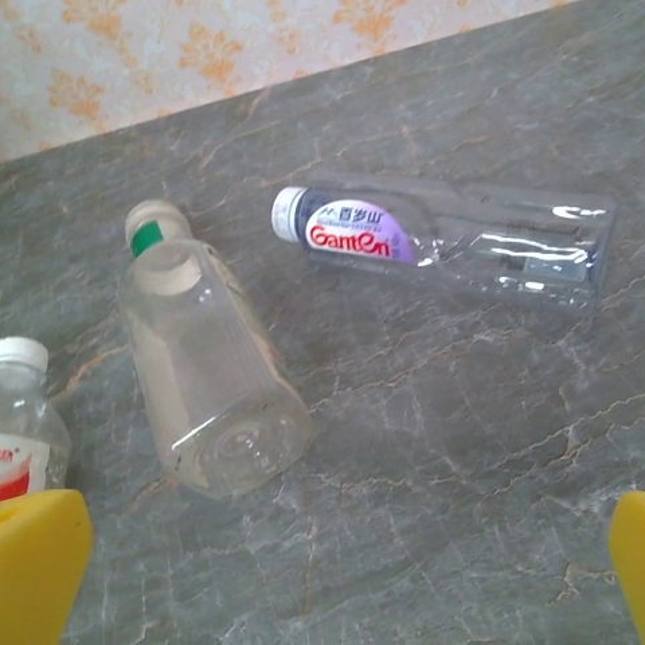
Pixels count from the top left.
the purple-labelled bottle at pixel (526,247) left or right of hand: right
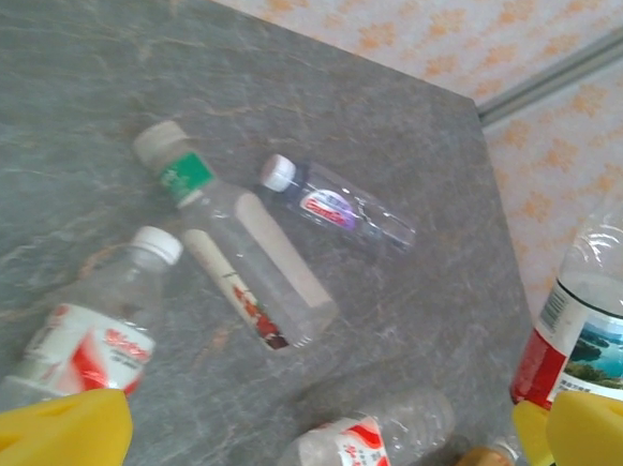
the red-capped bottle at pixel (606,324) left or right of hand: right
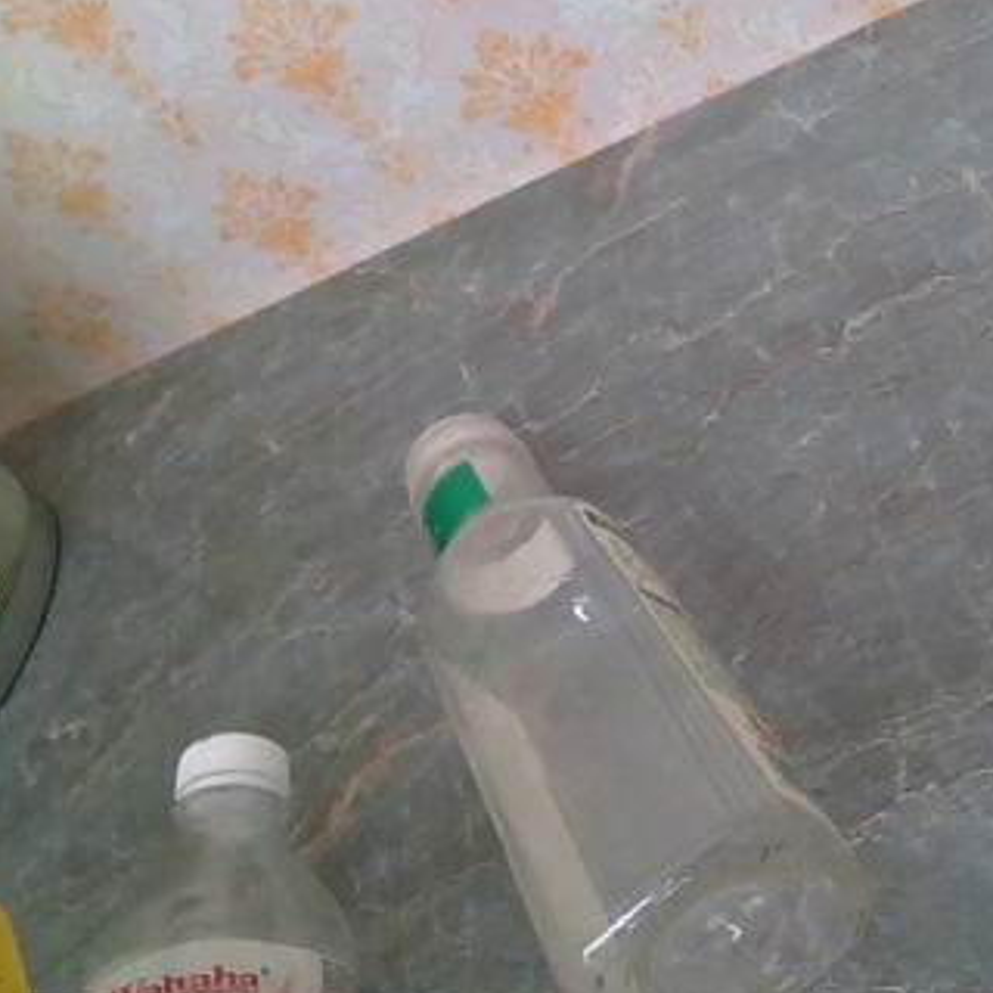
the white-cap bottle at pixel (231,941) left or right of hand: left
